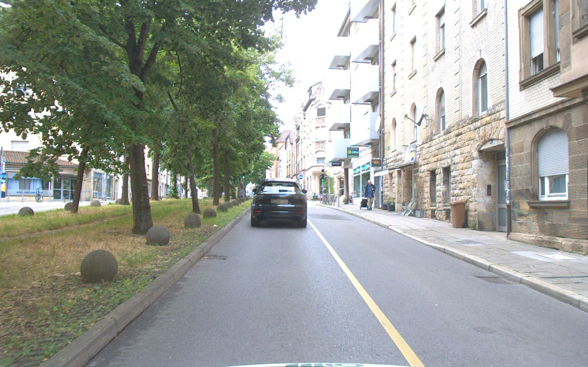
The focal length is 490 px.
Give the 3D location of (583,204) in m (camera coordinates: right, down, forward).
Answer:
(6.22, 0.50, 10.79)

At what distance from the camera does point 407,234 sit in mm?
16560

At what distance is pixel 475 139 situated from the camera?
17011mm

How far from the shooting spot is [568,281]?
7867 mm

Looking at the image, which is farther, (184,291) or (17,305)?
(184,291)

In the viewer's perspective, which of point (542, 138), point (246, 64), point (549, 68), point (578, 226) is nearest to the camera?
point (578, 226)

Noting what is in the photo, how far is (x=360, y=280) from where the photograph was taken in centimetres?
804

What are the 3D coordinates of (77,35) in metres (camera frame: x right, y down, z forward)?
(-3.15, -1.97, 7.04)

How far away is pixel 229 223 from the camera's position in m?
16.8

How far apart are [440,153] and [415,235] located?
597 cm

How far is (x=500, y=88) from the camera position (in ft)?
50.4

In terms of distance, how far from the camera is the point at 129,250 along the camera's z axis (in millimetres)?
9681

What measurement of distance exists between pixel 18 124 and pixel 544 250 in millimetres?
11295

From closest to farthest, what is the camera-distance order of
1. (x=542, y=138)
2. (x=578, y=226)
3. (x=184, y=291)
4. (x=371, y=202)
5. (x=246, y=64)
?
(x=184, y=291)
(x=578, y=226)
(x=542, y=138)
(x=246, y=64)
(x=371, y=202)

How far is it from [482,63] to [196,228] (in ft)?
36.5

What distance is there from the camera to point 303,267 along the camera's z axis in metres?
9.11

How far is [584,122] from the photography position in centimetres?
1079

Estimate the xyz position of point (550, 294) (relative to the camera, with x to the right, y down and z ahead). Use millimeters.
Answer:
(3879, 1675, 7613)

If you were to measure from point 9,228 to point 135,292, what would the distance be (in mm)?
8645

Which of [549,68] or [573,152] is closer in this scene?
[573,152]

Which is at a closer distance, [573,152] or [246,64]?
[573,152]

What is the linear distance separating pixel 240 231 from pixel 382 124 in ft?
59.8

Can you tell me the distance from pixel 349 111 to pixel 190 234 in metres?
32.3
